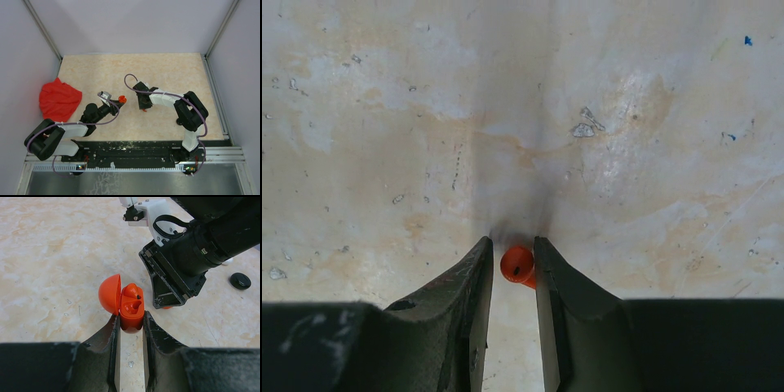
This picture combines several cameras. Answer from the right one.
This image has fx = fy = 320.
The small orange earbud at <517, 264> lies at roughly 0.15 meters from the camera.
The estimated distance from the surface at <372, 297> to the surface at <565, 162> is 0.13 meters.
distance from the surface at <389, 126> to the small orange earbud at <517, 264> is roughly 0.08 meters
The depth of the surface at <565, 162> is 0.13 meters.
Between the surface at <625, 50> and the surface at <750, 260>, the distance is 0.12 meters.
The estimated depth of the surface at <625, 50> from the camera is 0.11 meters.
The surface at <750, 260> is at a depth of 0.15 meters.
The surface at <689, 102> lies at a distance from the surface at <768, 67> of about 0.03 meters.
